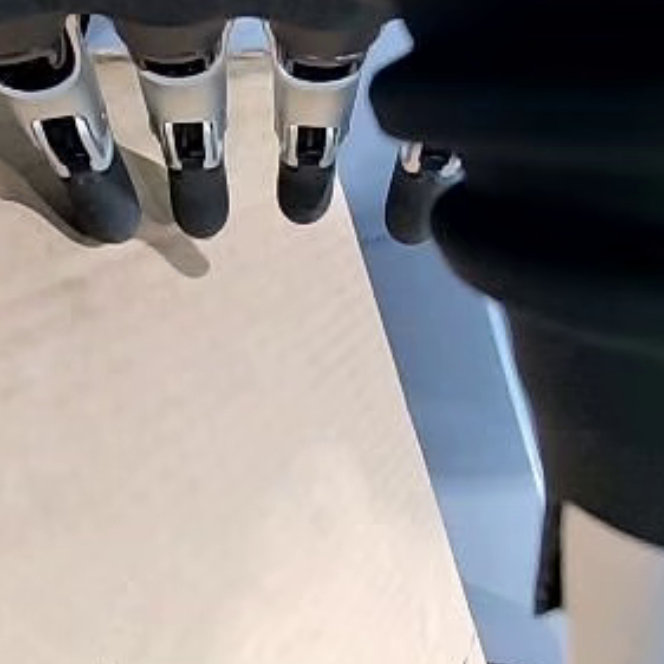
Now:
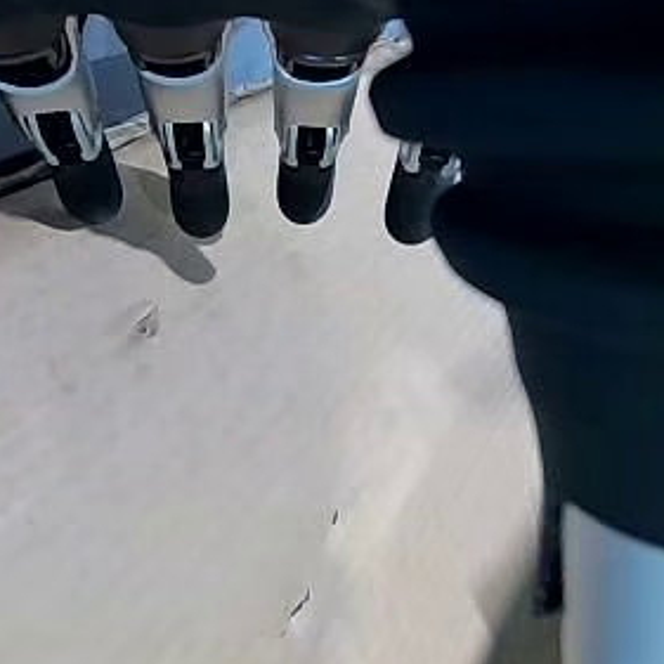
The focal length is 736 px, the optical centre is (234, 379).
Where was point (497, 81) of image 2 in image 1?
on the gripper
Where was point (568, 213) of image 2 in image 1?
on the gripper
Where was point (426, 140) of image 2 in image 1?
on the gripper
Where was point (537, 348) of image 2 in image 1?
on the gripper
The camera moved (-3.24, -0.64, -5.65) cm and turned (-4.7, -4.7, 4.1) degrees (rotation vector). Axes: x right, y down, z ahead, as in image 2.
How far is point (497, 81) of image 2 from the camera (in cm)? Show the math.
Same point in image 1: it moves with the camera, so can't triangulate
Estimated depth ≈ 5.5 cm
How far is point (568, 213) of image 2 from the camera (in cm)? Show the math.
Same point in image 1: it moves with the camera, so can't triangulate
Estimated depth ≈ 5.7 cm
